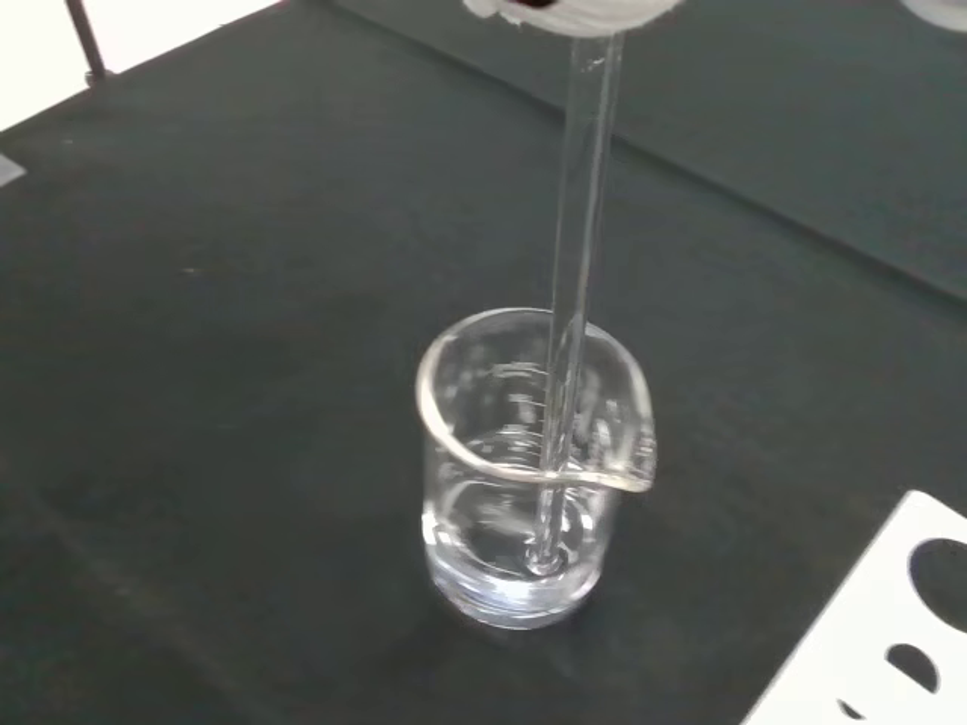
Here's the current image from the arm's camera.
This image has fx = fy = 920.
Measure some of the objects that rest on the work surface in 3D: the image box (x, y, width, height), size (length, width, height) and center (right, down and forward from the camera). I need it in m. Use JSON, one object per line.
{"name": "clear glass beaker", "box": [417, 308, 239, 320], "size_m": [0.067, 0.065, 0.096], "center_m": [0.012, 0.041, 0.308]}

